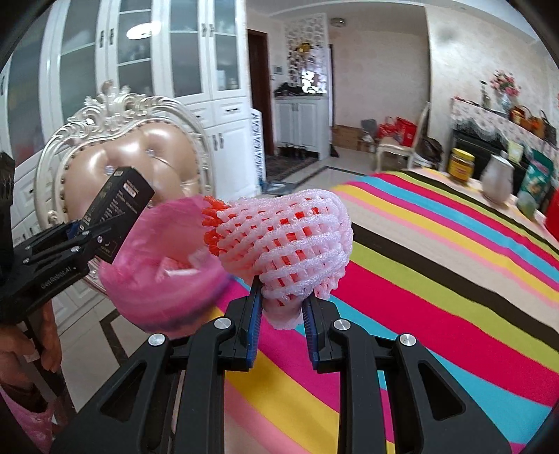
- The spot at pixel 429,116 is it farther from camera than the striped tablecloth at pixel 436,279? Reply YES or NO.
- YES
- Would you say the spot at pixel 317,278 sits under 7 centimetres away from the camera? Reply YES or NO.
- NO
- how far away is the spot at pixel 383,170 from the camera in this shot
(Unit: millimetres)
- Roughly 2721 millimetres from the viewpoint.
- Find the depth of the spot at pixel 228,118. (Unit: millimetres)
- Maybe 1548 millimetres.
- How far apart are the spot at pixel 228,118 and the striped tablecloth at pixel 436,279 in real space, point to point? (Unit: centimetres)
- About 175.6 centimetres apart.
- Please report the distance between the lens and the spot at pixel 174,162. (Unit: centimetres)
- Its depth is about 50.2 centimetres.
